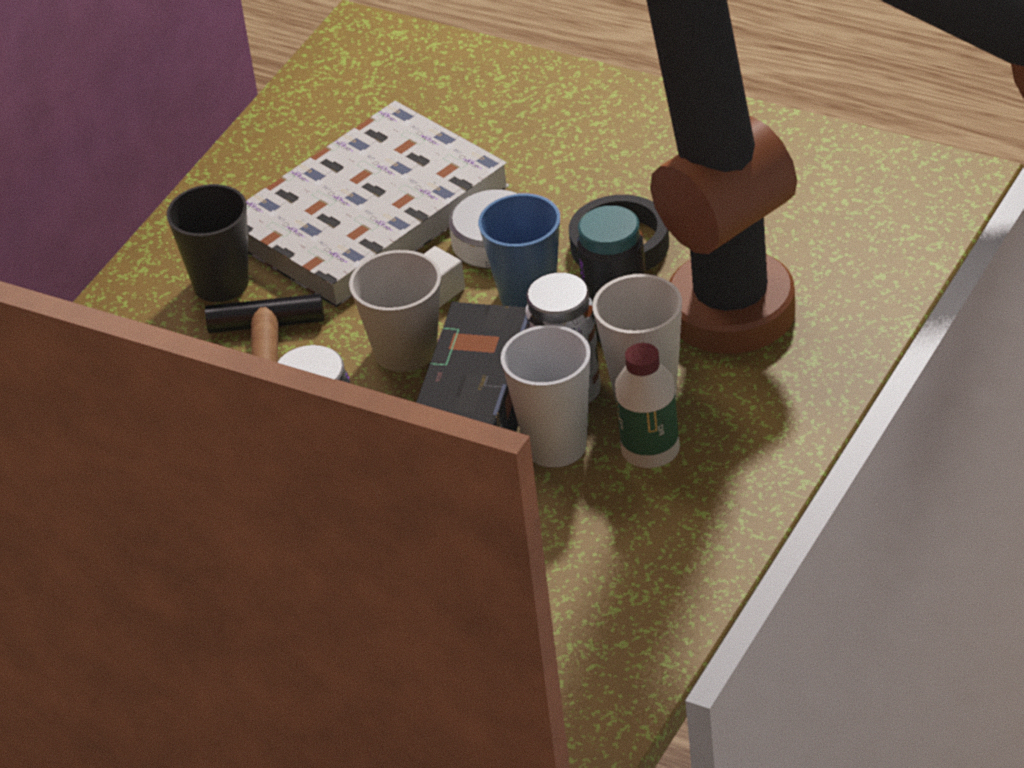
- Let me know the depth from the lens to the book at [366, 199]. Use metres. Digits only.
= 3.39
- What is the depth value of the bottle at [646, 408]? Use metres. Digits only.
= 3.07
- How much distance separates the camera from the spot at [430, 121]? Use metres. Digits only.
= 3.47
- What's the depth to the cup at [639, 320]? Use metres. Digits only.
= 3.16
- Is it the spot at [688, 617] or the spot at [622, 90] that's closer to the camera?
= spot at [688, 617]
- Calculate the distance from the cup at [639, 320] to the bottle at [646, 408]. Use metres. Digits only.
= 0.13
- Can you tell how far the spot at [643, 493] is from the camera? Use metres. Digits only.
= 3.09
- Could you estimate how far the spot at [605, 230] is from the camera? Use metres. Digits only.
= 3.17
